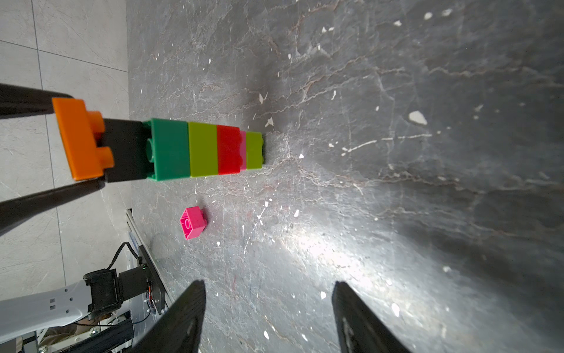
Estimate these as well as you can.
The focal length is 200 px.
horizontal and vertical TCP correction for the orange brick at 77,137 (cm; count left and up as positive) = [8.8, 6.3]
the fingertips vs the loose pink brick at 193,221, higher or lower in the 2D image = lower
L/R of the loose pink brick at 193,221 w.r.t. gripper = left
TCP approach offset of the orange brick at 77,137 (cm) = 2.3
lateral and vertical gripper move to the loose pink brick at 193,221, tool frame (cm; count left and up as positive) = [11.0, -8.3]
